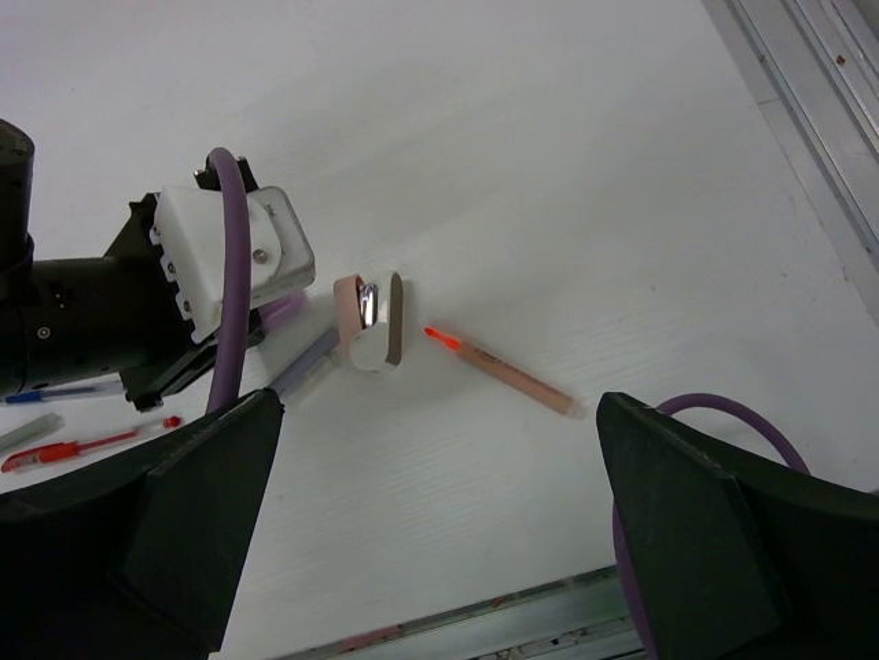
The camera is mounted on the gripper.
Only counting the approach direction, the orange marker is forward of the fingertip plane by 4.3 inches.
Compared with the fingertips, the orange marker sits off to the side by 1.7 inches to the right.
